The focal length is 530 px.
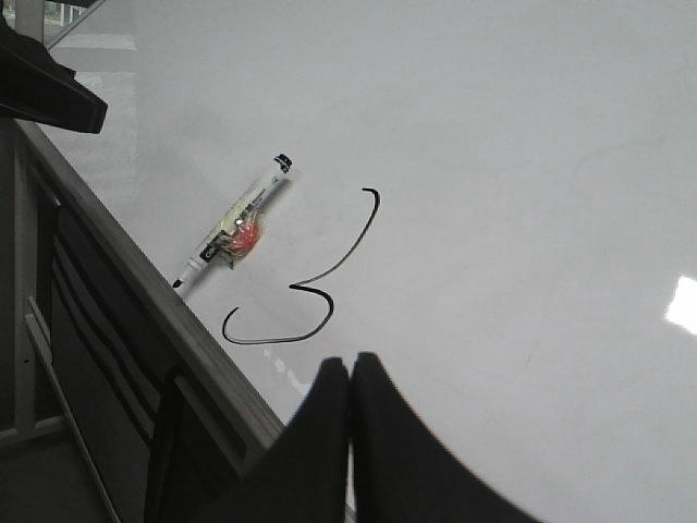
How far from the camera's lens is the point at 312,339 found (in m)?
0.37

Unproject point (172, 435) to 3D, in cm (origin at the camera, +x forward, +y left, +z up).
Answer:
(49.7, 16.7, -17.1)

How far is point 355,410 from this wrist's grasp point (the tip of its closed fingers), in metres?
0.03

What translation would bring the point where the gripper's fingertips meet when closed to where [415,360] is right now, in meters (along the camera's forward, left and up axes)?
(0.220, -0.039, -0.038)

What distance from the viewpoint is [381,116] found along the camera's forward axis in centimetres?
46.3

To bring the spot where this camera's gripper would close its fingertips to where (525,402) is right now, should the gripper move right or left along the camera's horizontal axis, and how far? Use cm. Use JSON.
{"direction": "right", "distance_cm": 9.6}

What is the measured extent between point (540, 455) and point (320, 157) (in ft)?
0.96

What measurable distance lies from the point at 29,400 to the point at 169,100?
878mm

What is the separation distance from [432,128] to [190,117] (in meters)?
0.28

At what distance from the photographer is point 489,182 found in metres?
0.39

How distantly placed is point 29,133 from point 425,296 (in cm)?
58.3

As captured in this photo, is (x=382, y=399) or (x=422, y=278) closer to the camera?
(x=382, y=399)

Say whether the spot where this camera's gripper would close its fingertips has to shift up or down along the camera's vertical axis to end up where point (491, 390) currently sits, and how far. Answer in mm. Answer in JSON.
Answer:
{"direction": "down", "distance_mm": 50}

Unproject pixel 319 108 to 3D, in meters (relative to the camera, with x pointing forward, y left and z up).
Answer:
(0.500, 0.031, 0.133)

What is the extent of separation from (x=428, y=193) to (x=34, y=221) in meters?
0.80

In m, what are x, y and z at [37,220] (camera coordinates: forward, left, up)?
(0.927, 0.543, 0.051)

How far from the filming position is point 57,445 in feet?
3.95

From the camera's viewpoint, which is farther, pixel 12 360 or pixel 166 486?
pixel 12 360

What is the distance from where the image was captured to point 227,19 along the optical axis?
652 millimetres

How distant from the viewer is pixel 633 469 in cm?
26.6

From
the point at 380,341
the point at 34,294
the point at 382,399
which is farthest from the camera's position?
the point at 34,294

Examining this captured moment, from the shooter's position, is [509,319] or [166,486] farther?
[166,486]

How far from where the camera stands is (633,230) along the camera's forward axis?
1.072ft

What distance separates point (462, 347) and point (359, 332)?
0.231 ft

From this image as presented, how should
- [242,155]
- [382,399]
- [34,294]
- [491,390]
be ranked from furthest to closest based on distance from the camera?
[34,294] → [242,155] → [491,390] → [382,399]

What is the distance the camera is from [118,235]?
0.51m

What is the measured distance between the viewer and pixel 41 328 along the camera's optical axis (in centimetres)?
98.3
